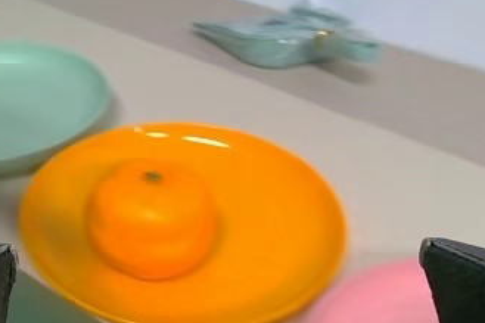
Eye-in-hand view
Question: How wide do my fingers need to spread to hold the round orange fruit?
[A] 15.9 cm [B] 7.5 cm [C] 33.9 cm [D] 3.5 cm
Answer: [B]

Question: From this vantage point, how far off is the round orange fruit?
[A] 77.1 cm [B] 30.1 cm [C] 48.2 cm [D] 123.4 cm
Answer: [B]

